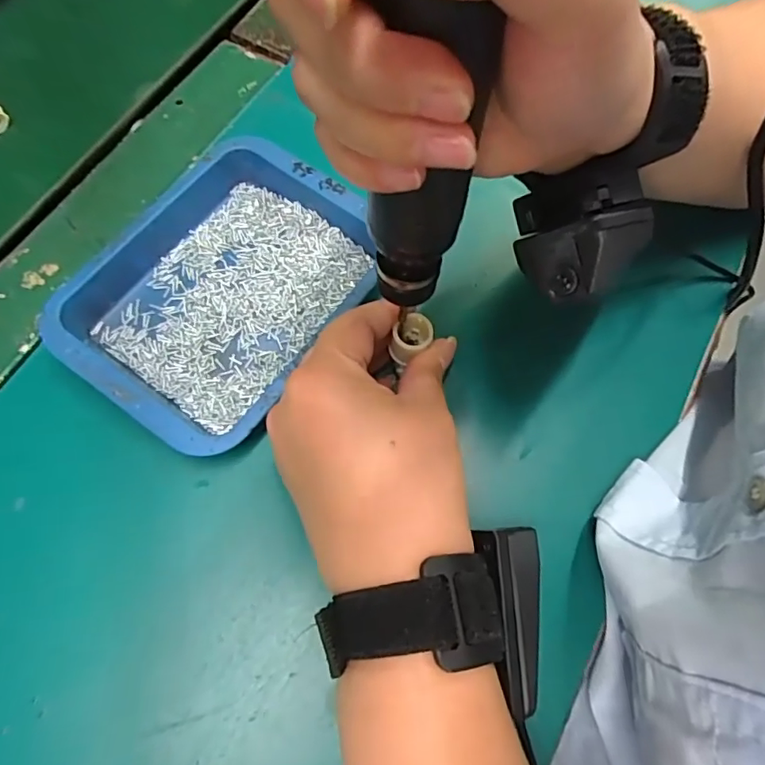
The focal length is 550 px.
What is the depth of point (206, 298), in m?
0.271
